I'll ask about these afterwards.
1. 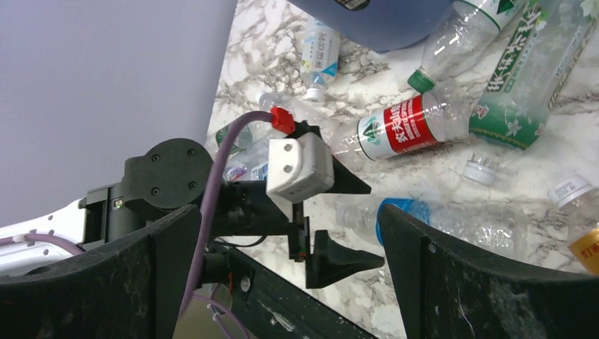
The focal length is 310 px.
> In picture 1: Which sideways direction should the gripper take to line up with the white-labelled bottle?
Right
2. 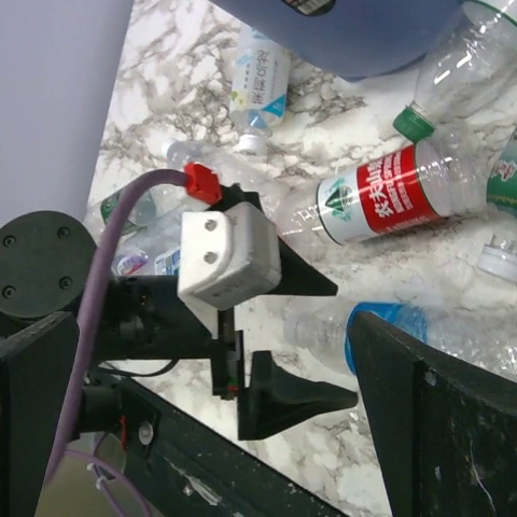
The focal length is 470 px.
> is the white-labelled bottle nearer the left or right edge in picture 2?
Right
